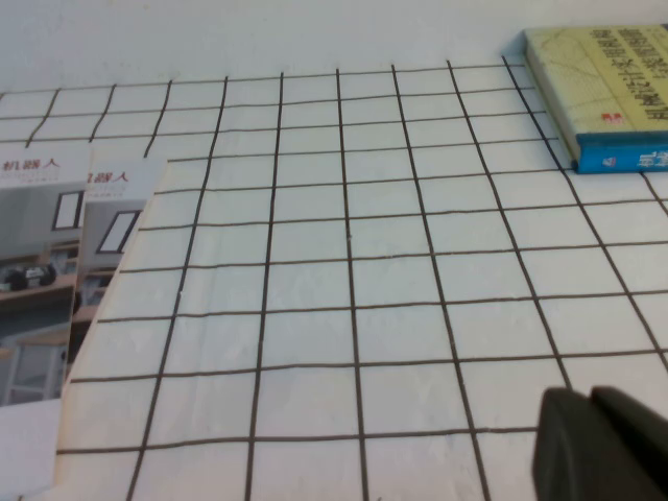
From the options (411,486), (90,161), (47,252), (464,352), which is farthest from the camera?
(90,161)

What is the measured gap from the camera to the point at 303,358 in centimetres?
31.9

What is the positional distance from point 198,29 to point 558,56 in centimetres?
29.0

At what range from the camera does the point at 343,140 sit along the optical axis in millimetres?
469

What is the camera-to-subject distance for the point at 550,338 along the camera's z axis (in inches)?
12.68

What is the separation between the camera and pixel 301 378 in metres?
0.31

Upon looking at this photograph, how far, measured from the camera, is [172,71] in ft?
1.80

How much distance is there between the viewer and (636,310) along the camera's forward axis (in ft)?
1.10

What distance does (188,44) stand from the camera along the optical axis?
53.4 centimetres

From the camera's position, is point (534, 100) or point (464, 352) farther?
point (534, 100)

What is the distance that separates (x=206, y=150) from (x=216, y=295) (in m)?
0.15

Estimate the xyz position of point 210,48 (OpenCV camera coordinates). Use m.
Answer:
(-0.102, -0.182, 0.537)

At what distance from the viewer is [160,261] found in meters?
0.38

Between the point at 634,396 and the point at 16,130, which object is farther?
the point at 16,130

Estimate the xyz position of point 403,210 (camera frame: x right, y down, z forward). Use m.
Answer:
(0.046, -0.035, 0.405)

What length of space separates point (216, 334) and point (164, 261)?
71 mm

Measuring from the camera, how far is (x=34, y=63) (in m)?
0.54

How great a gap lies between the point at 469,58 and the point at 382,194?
0.675 ft

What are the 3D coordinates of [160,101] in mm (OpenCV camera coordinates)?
(-141, -134, 524)

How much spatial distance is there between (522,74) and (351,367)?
1.107 ft

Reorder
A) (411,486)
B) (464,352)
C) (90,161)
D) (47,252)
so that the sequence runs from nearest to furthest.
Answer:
(411,486), (464,352), (47,252), (90,161)

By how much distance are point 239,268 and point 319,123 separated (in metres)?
0.17

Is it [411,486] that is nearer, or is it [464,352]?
[411,486]
